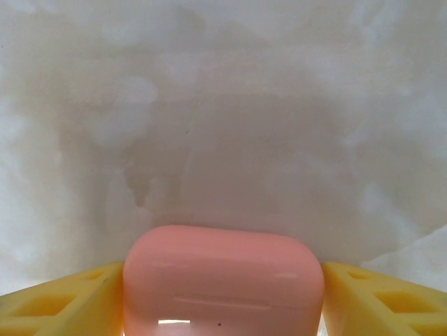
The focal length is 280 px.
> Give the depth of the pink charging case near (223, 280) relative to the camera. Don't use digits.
Seven centimetres.
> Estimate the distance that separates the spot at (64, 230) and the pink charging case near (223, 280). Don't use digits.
Six centimetres.
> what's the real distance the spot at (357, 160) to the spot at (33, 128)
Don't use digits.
Eleven centimetres.
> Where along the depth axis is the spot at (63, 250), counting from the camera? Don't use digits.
Ten centimetres.
